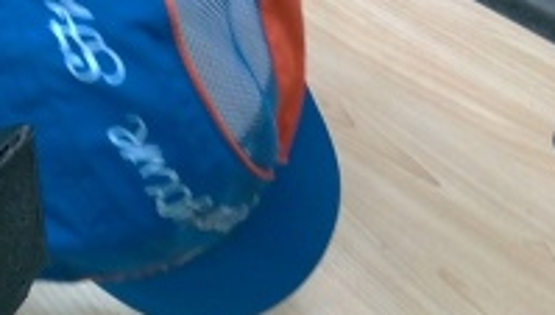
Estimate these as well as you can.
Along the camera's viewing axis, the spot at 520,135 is 44.5 cm out.
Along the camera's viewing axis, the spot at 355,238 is 38.6 cm out.
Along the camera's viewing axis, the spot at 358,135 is 43.5 cm out.
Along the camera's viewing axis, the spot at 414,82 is 47.0 cm out.
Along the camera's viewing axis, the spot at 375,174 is 41.5 cm out.
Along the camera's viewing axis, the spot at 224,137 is 19.0 cm out.
